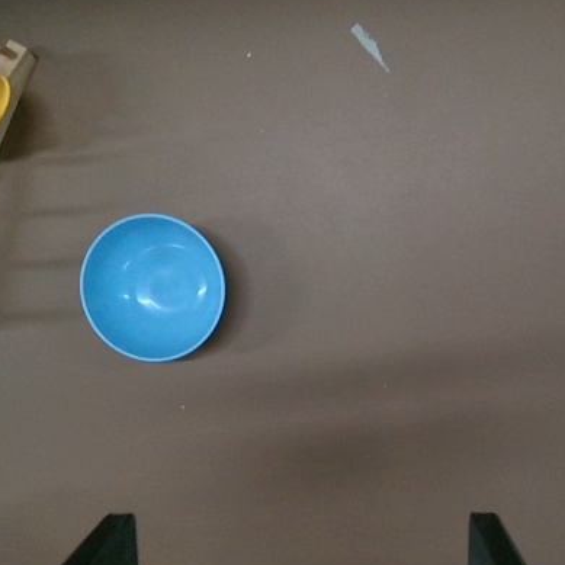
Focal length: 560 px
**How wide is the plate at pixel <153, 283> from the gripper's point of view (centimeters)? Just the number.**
13.0

